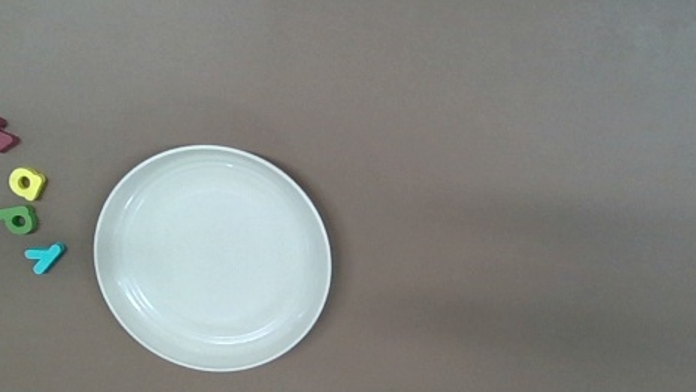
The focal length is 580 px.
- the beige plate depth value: 503 millimeters
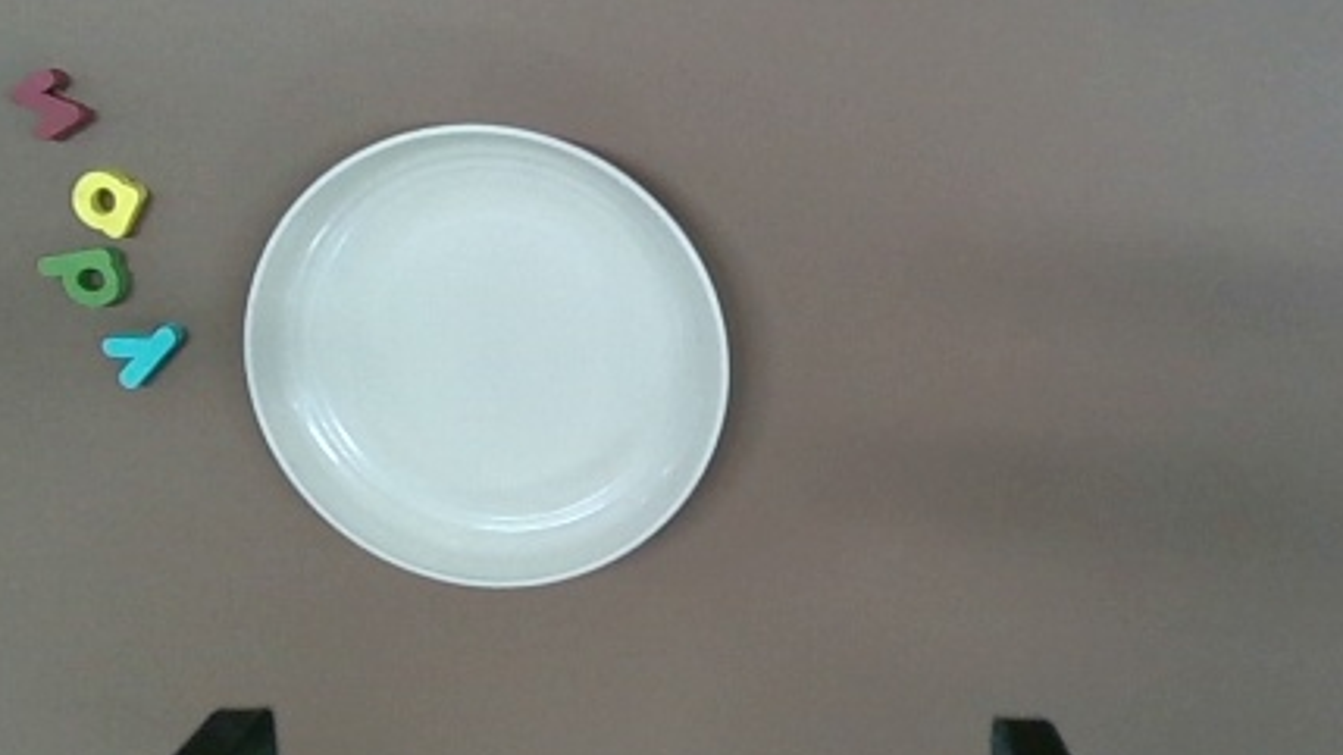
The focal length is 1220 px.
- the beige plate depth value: 515 millimeters
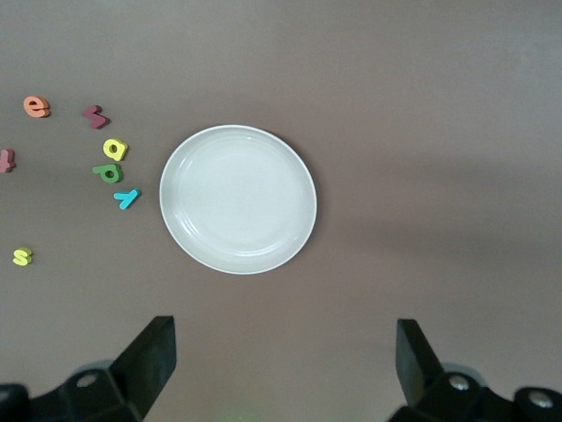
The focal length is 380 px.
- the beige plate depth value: 494 millimeters
